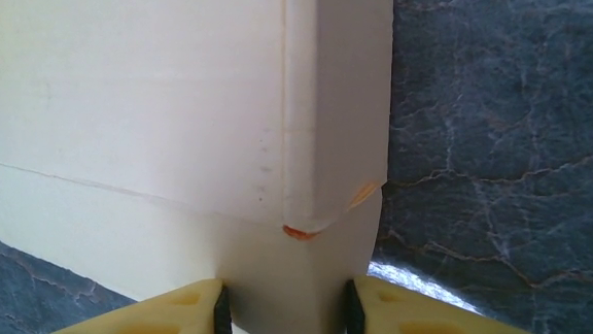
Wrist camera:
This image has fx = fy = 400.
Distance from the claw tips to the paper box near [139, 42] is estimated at 7 cm.
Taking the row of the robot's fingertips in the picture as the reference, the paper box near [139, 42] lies above it.
